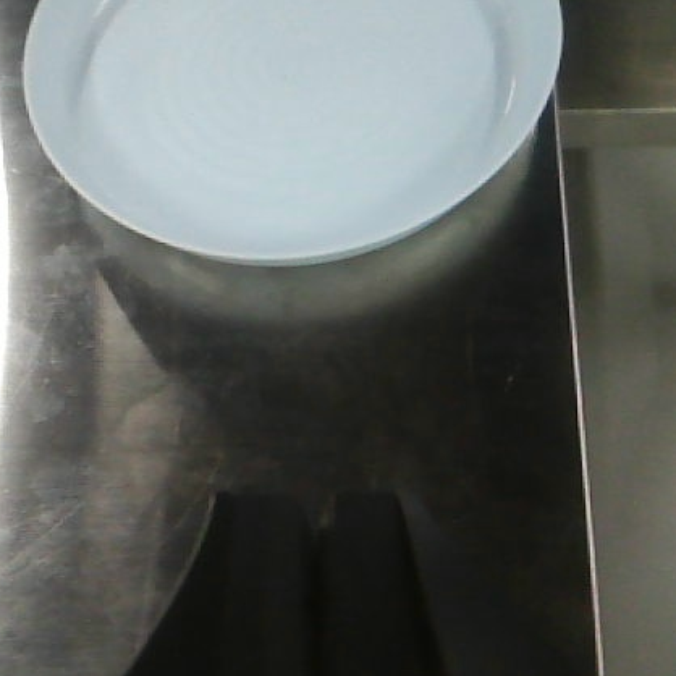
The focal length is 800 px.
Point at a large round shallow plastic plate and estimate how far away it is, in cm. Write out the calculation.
Location: (257, 117)
Edges: (31, 117), (537, 117)
Size in pixels = 537 - 31 = 506 px
Real size ~ 16.7 cm
Distance = focal length * real size / size in pixels = 800 * 16.7 / 506 = 26.4 cm
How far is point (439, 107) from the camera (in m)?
0.28
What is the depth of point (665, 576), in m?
0.90
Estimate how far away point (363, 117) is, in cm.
28.6
